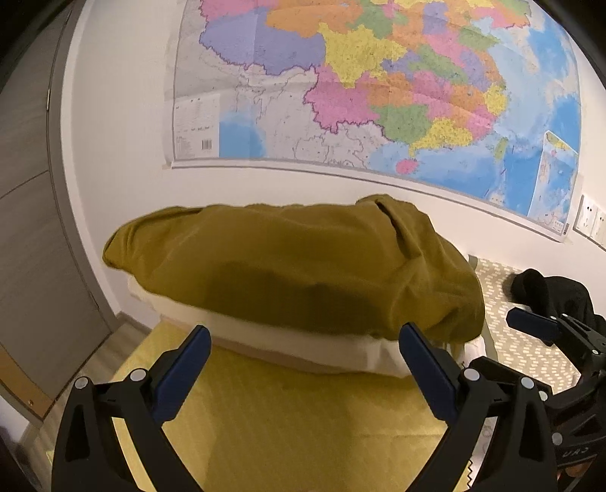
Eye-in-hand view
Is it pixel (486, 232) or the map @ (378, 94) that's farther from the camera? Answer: Pixel (486, 232).
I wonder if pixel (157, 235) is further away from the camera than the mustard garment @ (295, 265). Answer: Yes.
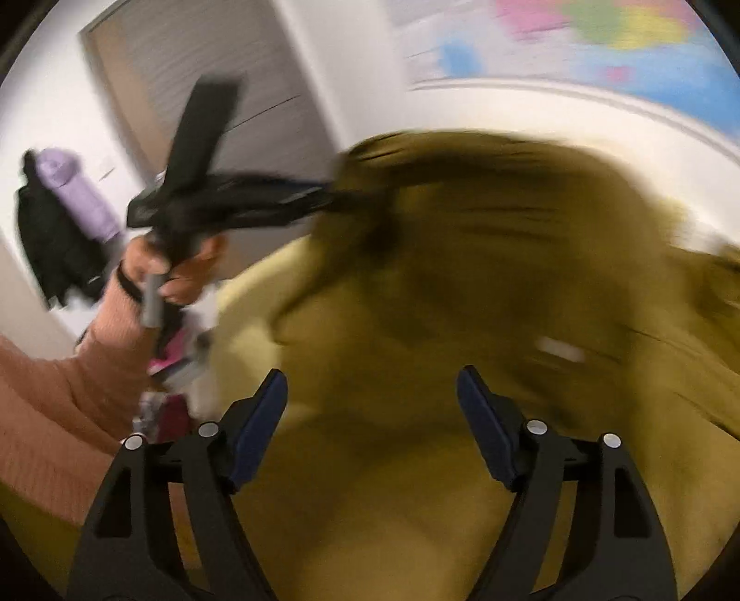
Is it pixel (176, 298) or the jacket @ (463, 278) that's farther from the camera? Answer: The jacket @ (463, 278).
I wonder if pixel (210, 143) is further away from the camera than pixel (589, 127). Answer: No.
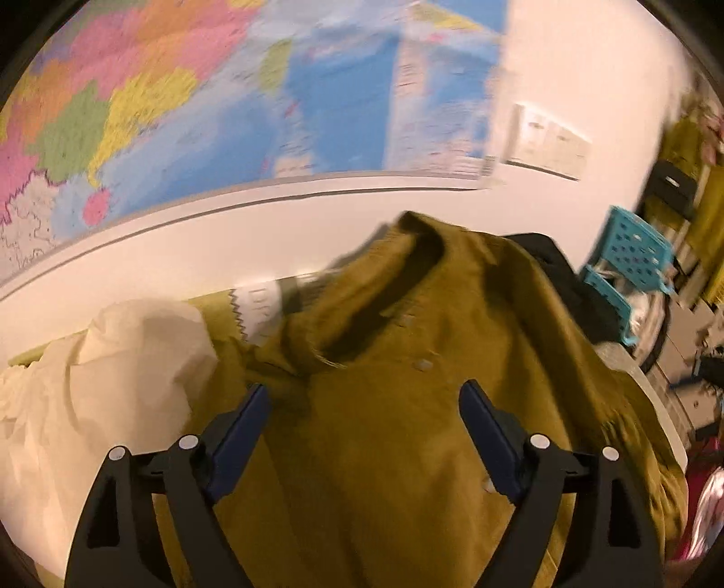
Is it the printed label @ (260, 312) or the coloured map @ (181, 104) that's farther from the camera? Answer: The printed label.
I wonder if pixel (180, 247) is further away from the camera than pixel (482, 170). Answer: No.
